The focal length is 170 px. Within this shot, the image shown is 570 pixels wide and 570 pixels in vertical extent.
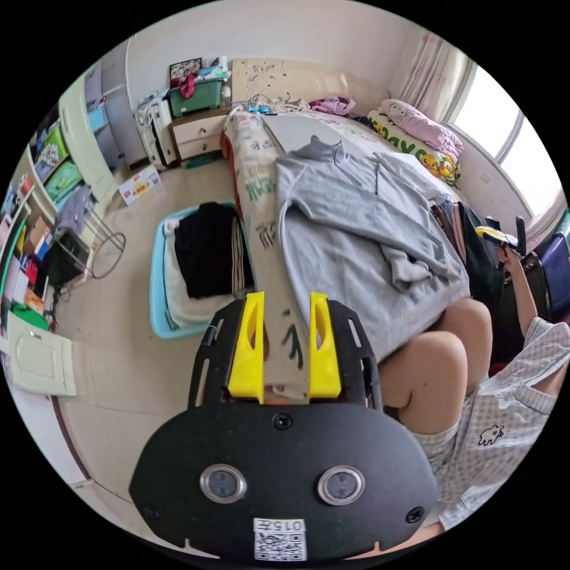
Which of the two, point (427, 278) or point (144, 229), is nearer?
point (427, 278)

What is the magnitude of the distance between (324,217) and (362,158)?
649 millimetres

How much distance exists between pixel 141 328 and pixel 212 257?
70.7 centimetres

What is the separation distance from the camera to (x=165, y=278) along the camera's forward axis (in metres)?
0.59

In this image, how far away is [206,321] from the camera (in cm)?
54.3

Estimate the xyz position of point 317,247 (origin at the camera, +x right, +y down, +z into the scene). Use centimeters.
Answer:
(7.1, -9.9, 37.4)

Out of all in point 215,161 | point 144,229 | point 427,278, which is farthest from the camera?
point 215,161

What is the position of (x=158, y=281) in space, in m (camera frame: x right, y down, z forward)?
(-0.528, -0.034, 0.561)

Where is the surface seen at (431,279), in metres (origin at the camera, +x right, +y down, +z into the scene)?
(0.404, -0.028, 0.361)

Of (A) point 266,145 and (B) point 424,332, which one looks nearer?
(B) point 424,332

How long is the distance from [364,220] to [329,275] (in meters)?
0.21

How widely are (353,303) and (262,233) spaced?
0.28m

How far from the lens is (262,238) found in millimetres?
406

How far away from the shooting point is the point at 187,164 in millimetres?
1295

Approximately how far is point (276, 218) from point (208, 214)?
1.505 feet

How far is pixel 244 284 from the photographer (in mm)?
610

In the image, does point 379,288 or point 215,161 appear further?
point 215,161

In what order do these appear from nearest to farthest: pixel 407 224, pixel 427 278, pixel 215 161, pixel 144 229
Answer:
pixel 427 278, pixel 407 224, pixel 144 229, pixel 215 161

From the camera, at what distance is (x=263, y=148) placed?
2.066 feet

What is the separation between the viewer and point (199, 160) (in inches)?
51.44

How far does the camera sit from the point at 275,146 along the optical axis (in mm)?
633

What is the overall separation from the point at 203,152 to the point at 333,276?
193.7 centimetres

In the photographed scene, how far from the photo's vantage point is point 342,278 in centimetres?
34.3
